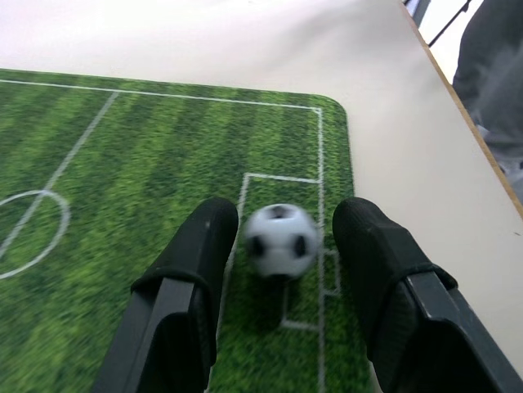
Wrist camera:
### How much distance separates the camera from the soccer ball located at (280,233)? Roughly is fine. Reply in plain English.
4 inches from the camera.

